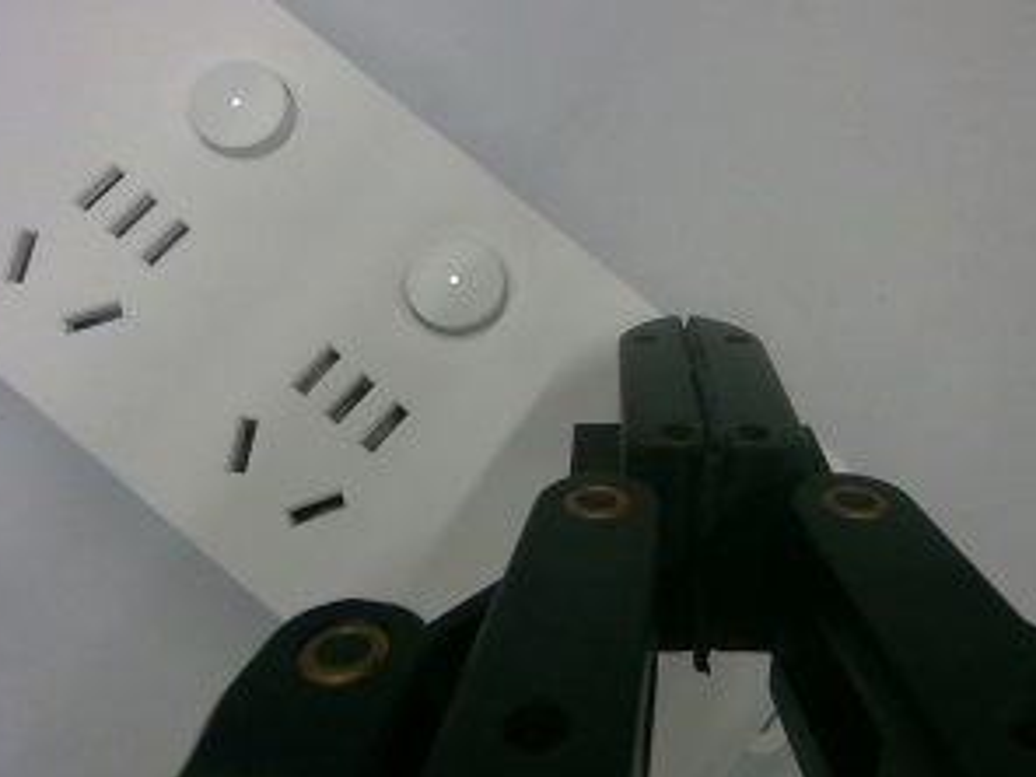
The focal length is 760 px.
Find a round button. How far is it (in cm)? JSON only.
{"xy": [239, 113], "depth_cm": 11.2}
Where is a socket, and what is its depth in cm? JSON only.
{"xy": [159, 239], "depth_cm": 10.9}
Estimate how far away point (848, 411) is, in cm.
14.5
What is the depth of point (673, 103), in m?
0.153
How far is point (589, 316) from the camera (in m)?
0.113
